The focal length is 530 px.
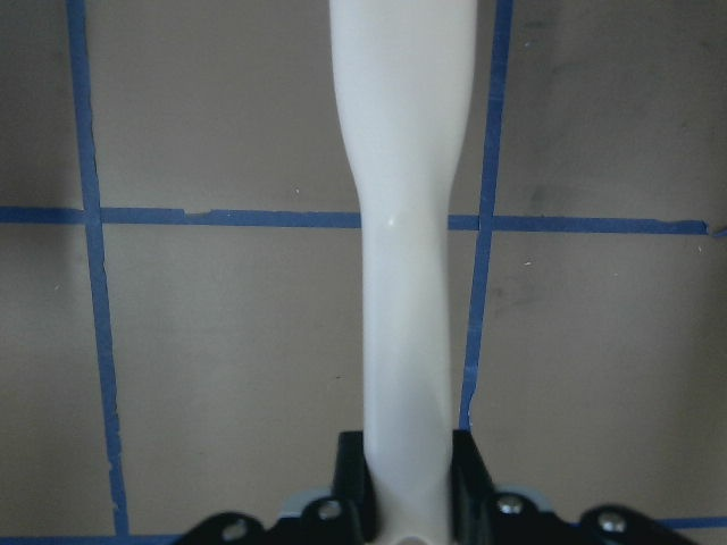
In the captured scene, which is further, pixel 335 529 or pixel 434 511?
pixel 434 511

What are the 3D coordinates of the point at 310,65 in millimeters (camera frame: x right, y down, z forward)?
(-35, -120, 308)

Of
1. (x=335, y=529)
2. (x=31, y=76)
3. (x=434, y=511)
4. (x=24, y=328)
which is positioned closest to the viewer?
(x=335, y=529)

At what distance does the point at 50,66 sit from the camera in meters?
0.296

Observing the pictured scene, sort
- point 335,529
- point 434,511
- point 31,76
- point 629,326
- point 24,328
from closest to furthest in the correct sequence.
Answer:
point 335,529 → point 434,511 → point 31,76 → point 24,328 → point 629,326

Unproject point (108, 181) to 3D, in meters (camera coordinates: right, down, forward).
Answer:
(-0.158, -0.053, 0.316)

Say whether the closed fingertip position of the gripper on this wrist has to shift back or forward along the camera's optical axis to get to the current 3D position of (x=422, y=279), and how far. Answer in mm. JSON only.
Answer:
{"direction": "back", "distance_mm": 26}

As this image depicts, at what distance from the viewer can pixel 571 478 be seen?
1.311 feet

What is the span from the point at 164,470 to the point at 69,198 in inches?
7.75

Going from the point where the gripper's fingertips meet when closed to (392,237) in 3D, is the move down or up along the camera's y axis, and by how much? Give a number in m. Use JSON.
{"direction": "up", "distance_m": 0.068}

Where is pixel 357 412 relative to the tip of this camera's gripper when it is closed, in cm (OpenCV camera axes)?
(-2.0, 4.1, 21.1)

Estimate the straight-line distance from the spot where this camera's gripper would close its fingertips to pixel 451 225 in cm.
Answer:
20.5

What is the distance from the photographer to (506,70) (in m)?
0.318

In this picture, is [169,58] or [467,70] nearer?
[467,70]

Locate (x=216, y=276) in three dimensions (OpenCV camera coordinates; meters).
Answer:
(-0.099, 0.005, 0.337)

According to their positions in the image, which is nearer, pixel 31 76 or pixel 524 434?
pixel 31 76

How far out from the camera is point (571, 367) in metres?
0.375

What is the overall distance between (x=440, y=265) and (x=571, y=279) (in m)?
0.250

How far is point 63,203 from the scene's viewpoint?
1.040 ft

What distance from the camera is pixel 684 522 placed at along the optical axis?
1.375 feet

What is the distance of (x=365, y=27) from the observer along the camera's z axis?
0.433ft

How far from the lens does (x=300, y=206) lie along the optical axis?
32.9cm

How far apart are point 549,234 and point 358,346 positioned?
0.148 m

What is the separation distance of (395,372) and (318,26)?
24.1 cm

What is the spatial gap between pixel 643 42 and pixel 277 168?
0.776 ft

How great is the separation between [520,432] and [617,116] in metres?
0.227

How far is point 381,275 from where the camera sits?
0.135 meters
